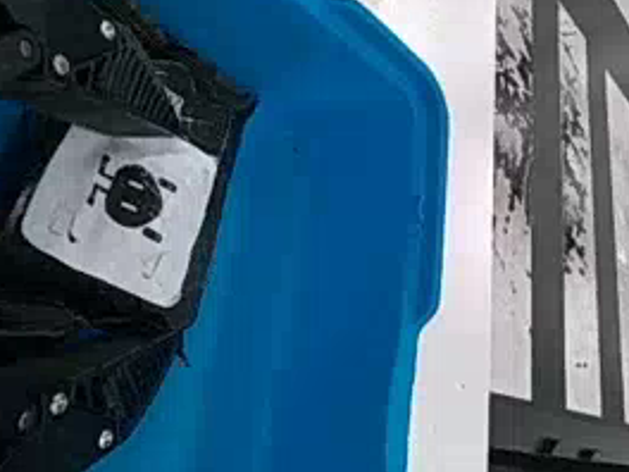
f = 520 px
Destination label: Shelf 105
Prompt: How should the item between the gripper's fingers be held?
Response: Grip it firmly enough not to drop it, but gently enough not to crush it.

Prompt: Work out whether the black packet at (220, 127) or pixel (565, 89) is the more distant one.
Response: Pixel (565, 89).

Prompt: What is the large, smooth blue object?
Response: A plastic bin or tray

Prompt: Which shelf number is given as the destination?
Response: Shelf 105

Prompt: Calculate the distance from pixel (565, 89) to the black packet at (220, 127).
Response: 299.2 cm.

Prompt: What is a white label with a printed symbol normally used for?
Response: It is normally used to identify an item or give information about it.

